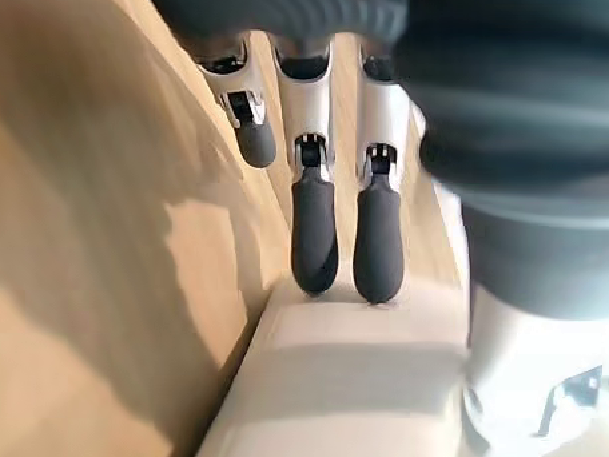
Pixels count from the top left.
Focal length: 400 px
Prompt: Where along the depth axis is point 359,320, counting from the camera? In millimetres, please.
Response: 107 millimetres or so.

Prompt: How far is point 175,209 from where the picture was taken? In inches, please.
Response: It's 4.0 inches away.

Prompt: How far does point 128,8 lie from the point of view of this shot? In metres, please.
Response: The depth is 0.089 metres.

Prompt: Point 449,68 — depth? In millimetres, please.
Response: I'd estimate 50 millimetres.

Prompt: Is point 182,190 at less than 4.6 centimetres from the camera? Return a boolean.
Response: False

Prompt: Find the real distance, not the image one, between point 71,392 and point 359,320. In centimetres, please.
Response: They're about 6.7 centimetres apart.

